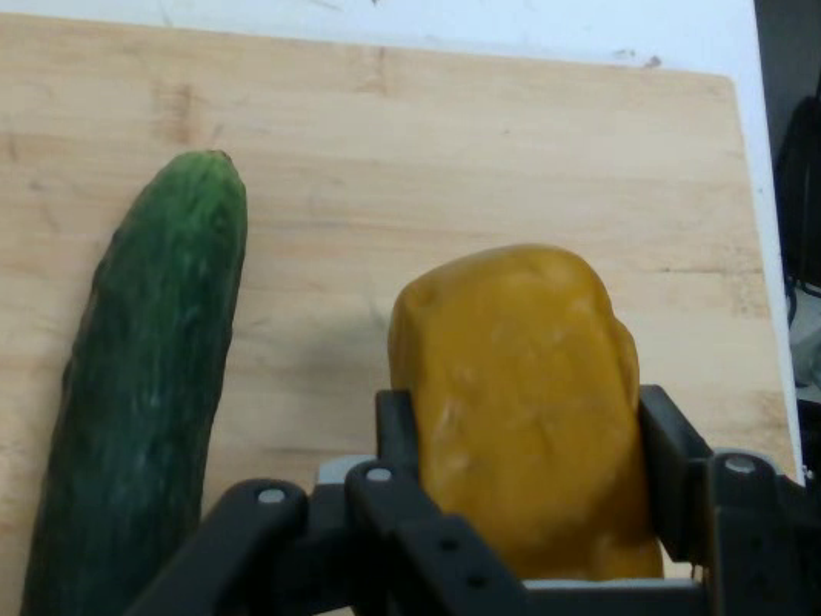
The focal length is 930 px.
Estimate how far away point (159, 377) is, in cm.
23.1
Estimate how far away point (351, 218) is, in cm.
29.5
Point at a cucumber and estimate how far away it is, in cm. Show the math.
Position in the image: (142, 384)
Endpoints: (59, 415), (207, 443)
Size in pixels = √((207 − 59)² + (443 − 415)²) = 151 px
Actual size ≈ 3.7 cm
Distance = focal length × actual size / size in pixels = 930 × 3.7 / 151 = 22.8 cm
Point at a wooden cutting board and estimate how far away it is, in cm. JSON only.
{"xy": [388, 162], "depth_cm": 30.5}
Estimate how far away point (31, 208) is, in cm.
28.2
